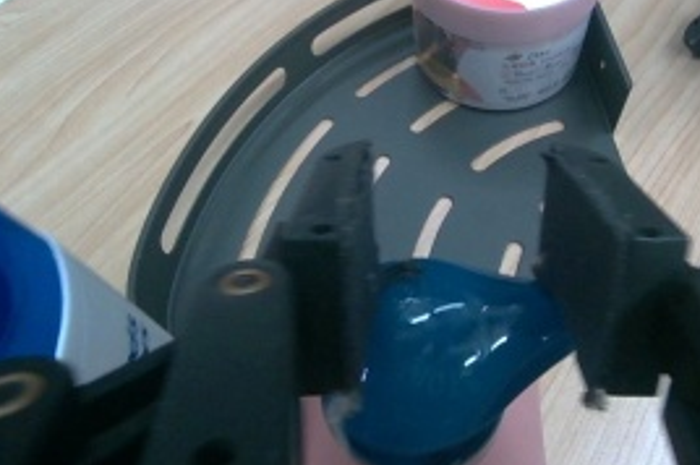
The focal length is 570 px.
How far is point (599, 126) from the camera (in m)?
0.299
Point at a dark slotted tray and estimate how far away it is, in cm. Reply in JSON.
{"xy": [312, 100], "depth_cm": 31.6}
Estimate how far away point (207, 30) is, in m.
0.358
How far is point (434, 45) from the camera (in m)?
0.288
